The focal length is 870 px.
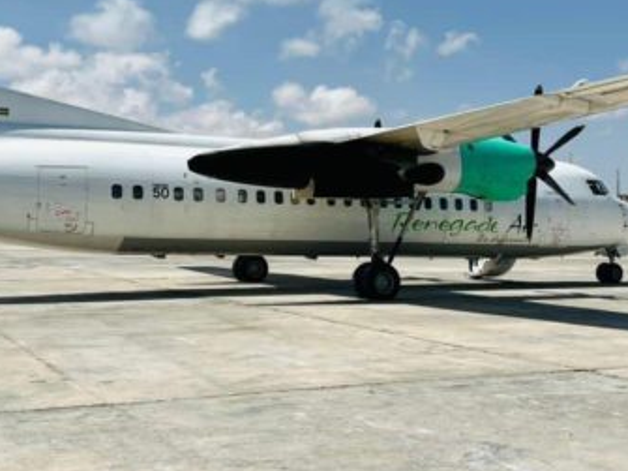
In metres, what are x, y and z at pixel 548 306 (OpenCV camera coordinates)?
(4.74, 1.43, 17.63)

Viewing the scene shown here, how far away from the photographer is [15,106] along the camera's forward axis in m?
17.4

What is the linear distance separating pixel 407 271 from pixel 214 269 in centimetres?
722

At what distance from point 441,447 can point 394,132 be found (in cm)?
1190

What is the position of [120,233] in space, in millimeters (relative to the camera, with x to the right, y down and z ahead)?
(-3989, -45, 17894)

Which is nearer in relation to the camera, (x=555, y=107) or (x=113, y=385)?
(x=113, y=385)

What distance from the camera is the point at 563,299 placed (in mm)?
19605

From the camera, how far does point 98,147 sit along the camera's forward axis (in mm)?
17780

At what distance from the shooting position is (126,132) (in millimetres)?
18934

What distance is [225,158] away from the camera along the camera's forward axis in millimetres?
17971

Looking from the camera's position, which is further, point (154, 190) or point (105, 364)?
point (154, 190)

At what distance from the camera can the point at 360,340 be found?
12042 mm

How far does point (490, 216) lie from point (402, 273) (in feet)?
23.4

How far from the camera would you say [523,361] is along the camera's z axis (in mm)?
10305

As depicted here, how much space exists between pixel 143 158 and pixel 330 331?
7.13 m

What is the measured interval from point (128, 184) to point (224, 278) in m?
6.55

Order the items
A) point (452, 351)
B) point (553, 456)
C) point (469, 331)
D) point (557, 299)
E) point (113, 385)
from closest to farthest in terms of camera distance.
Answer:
point (553, 456) < point (113, 385) < point (452, 351) < point (469, 331) < point (557, 299)

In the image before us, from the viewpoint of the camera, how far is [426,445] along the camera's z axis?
639cm

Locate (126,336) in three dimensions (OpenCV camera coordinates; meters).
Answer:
(-2.59, 1.39, 12.04)

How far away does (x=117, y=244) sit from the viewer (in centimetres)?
1809

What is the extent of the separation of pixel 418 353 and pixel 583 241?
47.8 ft

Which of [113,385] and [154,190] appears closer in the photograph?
[113,385]

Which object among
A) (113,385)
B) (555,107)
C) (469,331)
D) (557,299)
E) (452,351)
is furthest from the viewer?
(557,299)
